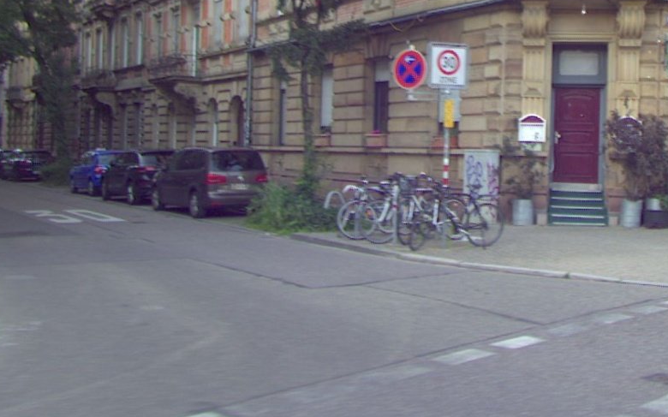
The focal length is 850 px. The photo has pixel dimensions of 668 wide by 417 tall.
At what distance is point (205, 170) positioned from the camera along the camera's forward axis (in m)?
19.8

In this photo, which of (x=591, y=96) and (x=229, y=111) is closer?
(x=591, y=96)

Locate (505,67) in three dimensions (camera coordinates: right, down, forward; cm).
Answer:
(351, -277, 1699)

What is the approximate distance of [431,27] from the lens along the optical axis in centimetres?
1907

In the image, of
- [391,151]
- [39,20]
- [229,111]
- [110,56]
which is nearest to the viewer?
[391,151]

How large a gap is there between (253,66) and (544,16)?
13203 millimetres

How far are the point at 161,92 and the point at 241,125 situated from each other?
4985 mm

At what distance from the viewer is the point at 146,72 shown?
121 ft

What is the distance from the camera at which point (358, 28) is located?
17907mm

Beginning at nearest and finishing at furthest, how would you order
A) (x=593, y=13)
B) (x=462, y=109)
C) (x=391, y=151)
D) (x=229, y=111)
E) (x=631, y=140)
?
(x=631, y=140), (x=593, y=13), (x=462, y=109), (x=391, y=151), (x=229, y=111)

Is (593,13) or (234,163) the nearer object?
(593,13)

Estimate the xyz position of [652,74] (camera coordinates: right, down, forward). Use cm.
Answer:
(630, -255, 1627)

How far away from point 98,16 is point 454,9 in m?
28.0

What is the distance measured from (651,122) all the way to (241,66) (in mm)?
15475

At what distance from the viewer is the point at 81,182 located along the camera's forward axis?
2941cm

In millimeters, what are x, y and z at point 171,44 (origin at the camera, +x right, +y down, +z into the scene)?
(-6496, -6342, 34550)

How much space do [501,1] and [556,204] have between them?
13.5 ft

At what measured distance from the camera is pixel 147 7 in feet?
121

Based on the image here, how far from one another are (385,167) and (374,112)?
158 centimetres

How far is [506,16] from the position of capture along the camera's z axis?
16.9 meters

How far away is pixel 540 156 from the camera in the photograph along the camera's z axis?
1679 centimetres

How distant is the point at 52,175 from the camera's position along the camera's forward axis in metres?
34.9

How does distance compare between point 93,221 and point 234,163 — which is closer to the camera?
point 93,221
